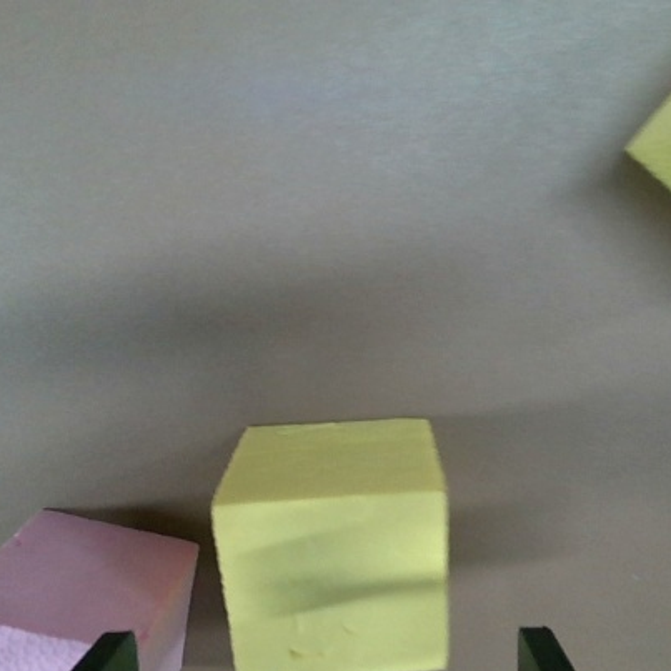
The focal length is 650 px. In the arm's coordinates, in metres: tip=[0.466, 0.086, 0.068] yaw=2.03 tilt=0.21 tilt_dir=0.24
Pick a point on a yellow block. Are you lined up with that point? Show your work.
Yellow block: at (328, 511)
Where the gripper would land: (334, 603)
Offset right in the picture ≈ -0.001 m
Offset up in the picture ≈ 0.028 m
Picture right, in the arm's axes = (cos(yaw), sin(yaw)) = (cos(2.03), sin(2.03)) = (-0.443, 0.896)
Picture up, in the arm's axes = (-sin(yaw), cos(yaw)) = (-0.896, -0.443)
Move = offset right × picture right + offset up × picture up = -0.001 × (-0.443, 0.896) + 0.028 × (-0.896, -0.443) = (-0.025, -0.013) m
Goal = tip + move = (0.466, 0.086) + (-0.025, -0.013) = (0.441, 0.073) m
Length of the move = √((-0.025)² + (-0.013)²) = 0.028 m
Lined up (within 0.02 m)? 0.028 ≥ 0.02, so no
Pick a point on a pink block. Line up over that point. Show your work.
Pink block: at (74, 578)
Where the gripper would land: (334, 603)
Offset right in the picture ≈ -0.086 m
Offset up in the picture ≈ -0.009 m, ignoring height (the point only appears above the landing spot because of the viewpoint)
Picture right, in the arm's axes = (cos(yaw), sin(yaw)) = (cos(2.03), sin(2.03)) = (-0.443, 0.896)
Picture up, in the arm's axes = (-sin(yaw), cos(yaw)) = (-0.896, -0.443)
Move = offset right × picture right + offset up × picture up = -0.086 × (-0.443, 0.896) + (-0.009) × (-0.896, -0.443) = (0.046, -0.073) m
Goal = tip + move = (0.466, 0.086) + (0.046, -0.073) = (0.512, 0.013) m
Length of the move = √(0.046² + (-0.073)²) = 0.086 m
Already lined up (within 0.02 m)? 0.086 ≥ 0.02, so no
